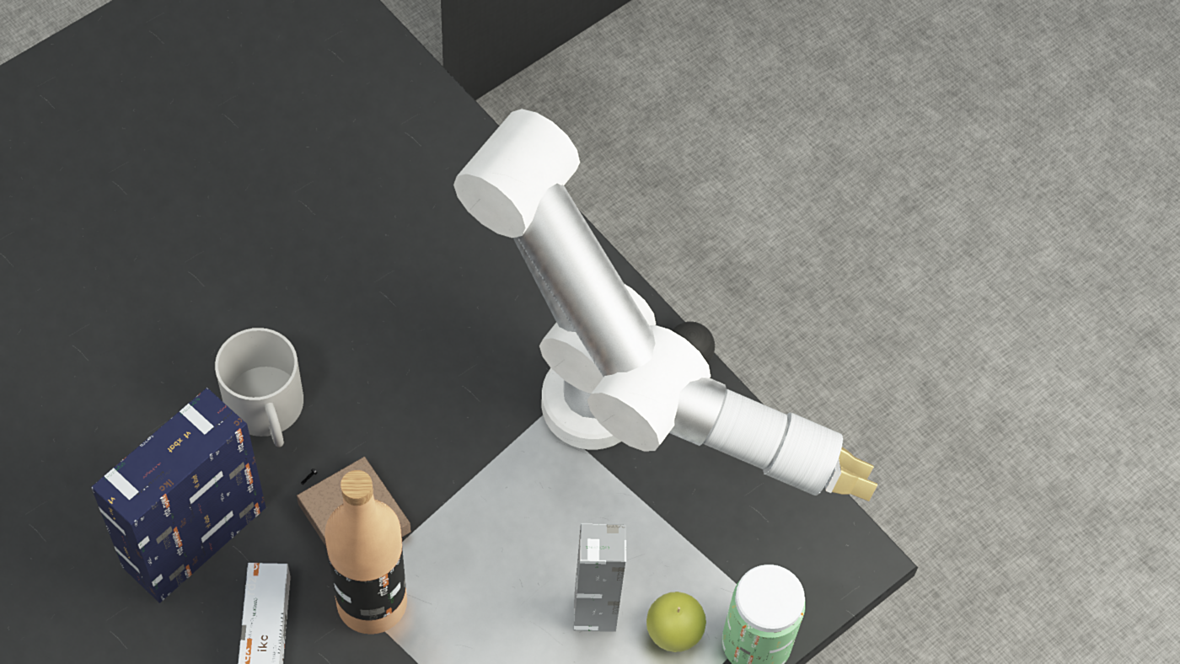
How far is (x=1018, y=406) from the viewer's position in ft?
10.640

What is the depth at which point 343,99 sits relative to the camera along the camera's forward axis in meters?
2.640

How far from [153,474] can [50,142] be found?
0.611m

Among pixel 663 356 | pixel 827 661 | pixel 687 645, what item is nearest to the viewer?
pixel 663 356

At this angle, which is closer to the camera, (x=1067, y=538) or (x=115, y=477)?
(x=115, y=477)

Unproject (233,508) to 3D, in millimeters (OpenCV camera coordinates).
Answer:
(-382, 189, 2303)

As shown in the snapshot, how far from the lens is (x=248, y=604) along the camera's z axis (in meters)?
2.278

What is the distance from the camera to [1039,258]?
337.1 cm

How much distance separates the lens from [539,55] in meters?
3.502

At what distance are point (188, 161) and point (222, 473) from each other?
1.701ft

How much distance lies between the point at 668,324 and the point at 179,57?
0.702 meters

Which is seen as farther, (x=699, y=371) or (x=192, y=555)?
(x=192, y=555)

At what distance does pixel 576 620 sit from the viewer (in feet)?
7.515

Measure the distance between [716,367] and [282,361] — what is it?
49.6 cm

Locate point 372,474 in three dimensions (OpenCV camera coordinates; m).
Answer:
(-0.239, 0.157, 2.370)

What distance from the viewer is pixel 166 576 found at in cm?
228.2

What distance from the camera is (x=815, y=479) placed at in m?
2.154

